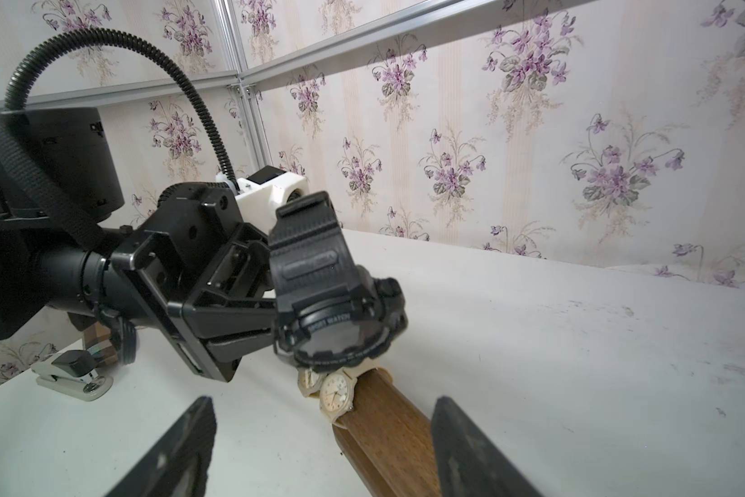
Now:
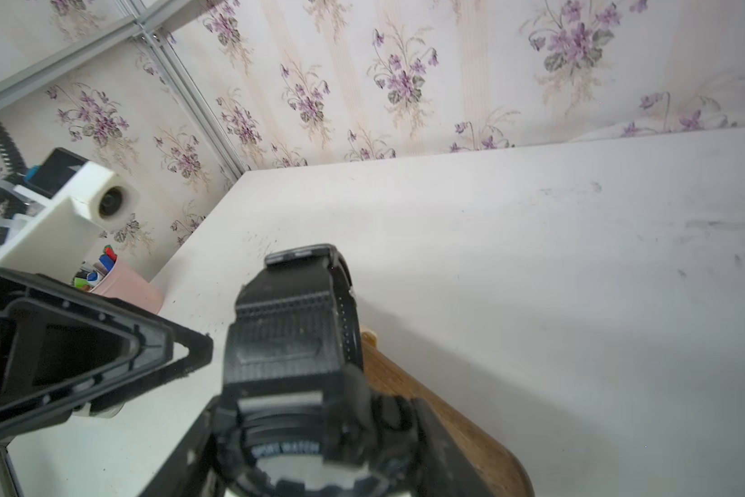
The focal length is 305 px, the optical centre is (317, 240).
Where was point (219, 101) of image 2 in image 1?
[281, 154]
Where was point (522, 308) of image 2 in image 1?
[546, 403]
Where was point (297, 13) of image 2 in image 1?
[371, 102]
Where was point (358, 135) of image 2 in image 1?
[397, 213]
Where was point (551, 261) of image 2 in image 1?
[579, 365]
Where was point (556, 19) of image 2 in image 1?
[598, 158]
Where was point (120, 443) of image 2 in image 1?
[91, 429]
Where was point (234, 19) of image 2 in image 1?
[316, 94]
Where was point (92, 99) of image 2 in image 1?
[181, 120]
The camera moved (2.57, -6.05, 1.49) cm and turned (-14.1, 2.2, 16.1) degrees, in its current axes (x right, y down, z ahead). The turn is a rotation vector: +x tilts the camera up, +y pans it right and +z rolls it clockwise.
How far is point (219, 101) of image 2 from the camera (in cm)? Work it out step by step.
Same point in image 1: (281, 154)
Lens distortion: small, but non-square pixels can throw off triangulation
Estimated depth ≈ 76.2 cm
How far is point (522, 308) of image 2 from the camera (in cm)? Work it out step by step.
Same point in image 1: (546, 403)
Lens distortion: small, but non-square pixels can throw off triangulation
Estimated depth ≈ 31.9 cm
